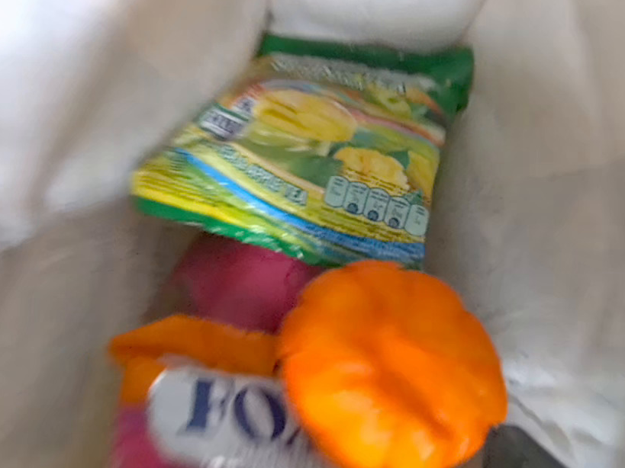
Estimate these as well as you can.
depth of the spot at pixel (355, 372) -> 16.7 centimeters
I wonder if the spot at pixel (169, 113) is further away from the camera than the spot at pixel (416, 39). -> no
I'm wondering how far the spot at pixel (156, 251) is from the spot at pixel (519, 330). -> 16.3 centimeters
